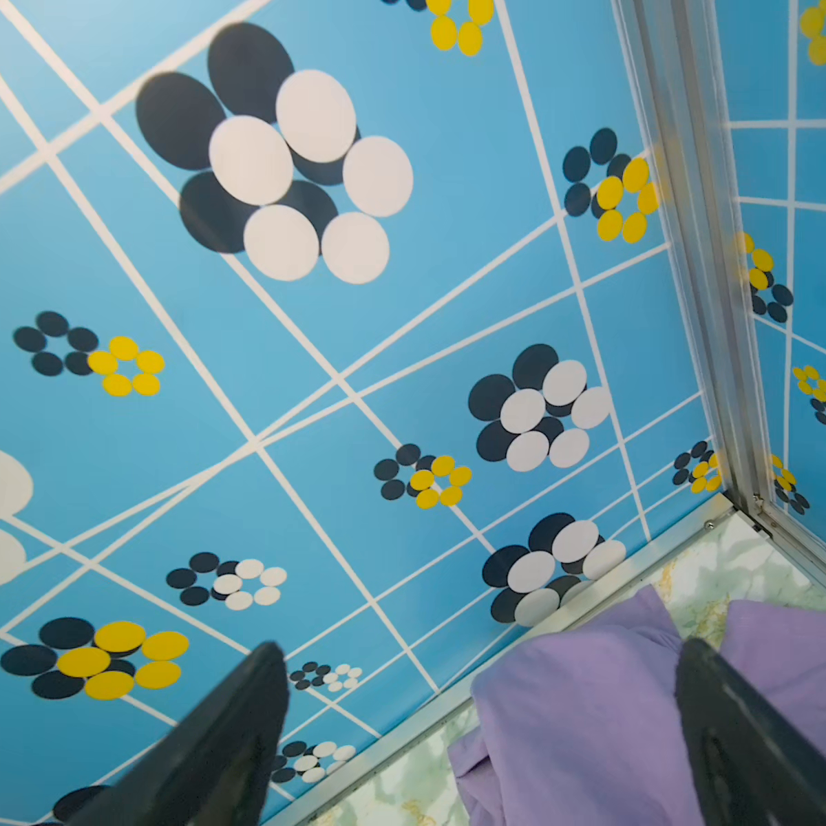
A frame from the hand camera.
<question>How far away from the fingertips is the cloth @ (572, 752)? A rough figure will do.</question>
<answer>~343 millimeters.</answer>
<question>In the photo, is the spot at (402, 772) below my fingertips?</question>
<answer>Yes.</answer>
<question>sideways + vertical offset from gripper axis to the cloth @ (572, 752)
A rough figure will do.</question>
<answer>78 millimeters to the right, 302 millimeters down.</answer>
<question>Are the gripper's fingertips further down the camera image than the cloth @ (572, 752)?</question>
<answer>No.</answer>
